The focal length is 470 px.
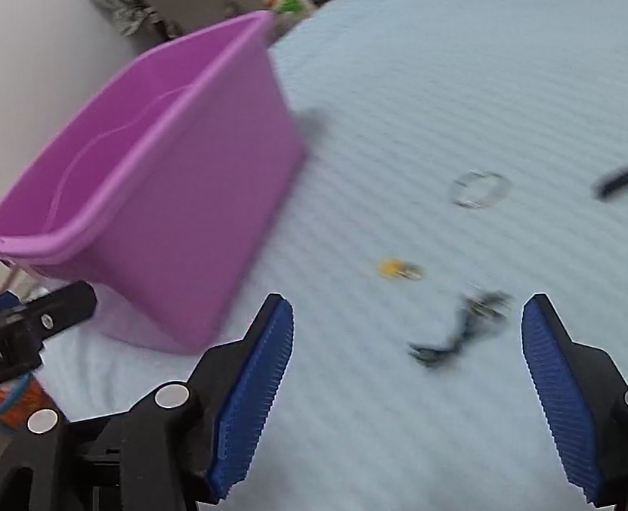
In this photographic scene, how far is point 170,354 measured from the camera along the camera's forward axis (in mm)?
447

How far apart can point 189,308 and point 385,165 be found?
0.853ft

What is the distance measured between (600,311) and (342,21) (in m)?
0.78

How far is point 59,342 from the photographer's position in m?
0.53

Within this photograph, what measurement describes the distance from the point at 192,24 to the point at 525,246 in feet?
3.55

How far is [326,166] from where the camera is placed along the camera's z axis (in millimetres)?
543

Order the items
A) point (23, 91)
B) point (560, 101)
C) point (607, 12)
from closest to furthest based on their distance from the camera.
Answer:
point (560, 101), point (607, 12), point (23, 91)

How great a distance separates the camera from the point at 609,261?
1.017 ft

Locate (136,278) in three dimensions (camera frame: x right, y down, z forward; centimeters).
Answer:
(-13.9, 2.0, 34.4)

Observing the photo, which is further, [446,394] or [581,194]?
[581,194]

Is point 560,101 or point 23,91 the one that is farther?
point 23,91

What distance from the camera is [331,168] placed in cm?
53.8

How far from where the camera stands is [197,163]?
392 millimetres

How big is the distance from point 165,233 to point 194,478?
0.31 meters

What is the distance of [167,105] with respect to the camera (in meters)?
0.61

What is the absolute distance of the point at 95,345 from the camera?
50.2 cm

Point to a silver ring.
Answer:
[481, 187]

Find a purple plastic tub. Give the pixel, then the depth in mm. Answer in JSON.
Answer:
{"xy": [178, 212], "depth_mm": 378}

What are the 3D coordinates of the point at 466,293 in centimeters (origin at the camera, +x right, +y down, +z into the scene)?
(11.9, 3.2, 35.4)

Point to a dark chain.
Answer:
[465, 326]
